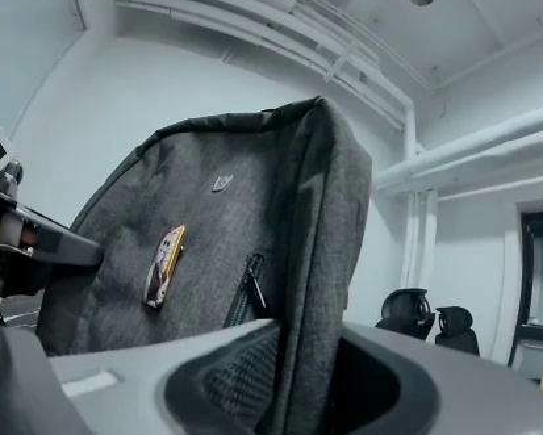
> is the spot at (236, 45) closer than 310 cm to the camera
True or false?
True
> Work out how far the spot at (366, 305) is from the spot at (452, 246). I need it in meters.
0.93 m
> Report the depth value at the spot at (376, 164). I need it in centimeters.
184 cm
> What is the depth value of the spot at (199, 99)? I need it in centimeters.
136 cm
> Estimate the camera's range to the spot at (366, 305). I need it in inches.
63 in
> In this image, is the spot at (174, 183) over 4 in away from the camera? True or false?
True
